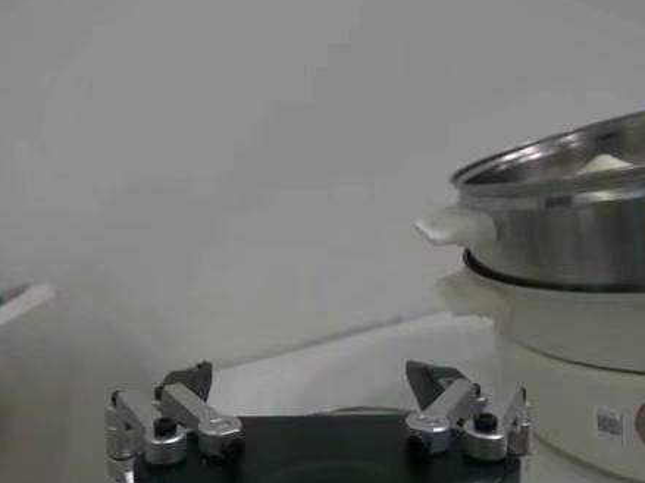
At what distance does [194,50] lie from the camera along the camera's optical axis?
25.66 inches

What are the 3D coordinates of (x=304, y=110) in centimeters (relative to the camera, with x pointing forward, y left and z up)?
(66.9, 2.6, 17.9)

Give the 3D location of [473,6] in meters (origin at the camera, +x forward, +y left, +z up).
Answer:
(0.650, -0.195, 0.305)

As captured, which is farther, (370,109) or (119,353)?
(119,353)

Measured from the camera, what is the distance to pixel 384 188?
691 mm

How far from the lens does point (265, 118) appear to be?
67.0 centimetres

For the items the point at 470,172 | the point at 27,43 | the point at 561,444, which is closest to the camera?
the point at 561,444

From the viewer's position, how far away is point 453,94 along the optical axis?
2.198 ft

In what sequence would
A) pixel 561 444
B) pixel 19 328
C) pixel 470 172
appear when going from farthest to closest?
pixel 19 328 > pixel 470 172 > pixel 561 444

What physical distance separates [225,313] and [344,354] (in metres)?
0.191

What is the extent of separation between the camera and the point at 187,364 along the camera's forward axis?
0.732 metres

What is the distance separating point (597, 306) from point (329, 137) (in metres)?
0.444

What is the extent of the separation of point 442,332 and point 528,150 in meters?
0.264

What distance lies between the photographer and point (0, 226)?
2.258 ft

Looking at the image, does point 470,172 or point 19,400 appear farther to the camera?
point 19,400

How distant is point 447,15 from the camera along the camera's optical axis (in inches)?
25.63

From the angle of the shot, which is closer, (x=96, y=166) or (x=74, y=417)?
(x=96, y=166)

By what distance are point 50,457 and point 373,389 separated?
579mm

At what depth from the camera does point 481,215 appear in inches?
14.19

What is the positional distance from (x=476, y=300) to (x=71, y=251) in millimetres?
589

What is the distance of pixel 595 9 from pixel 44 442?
1.028 metres

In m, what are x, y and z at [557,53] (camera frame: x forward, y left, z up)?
(0.663, -0.307, 0.246)

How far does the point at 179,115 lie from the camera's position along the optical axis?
0.666 metres
